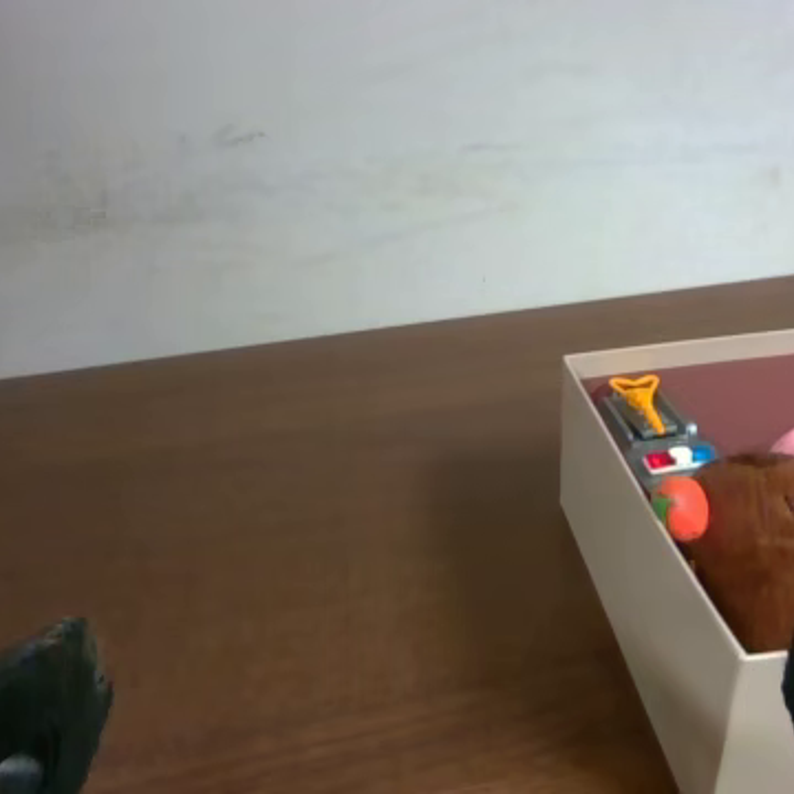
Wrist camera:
Side of the brown plush at (790, 554) with respect to the end effector: left or right?
=> Right
What forward distance along the tool axis separates the fingertips from the brown plush at (790, 554)? (Unit: centimetres)
=> Roughly 13cm
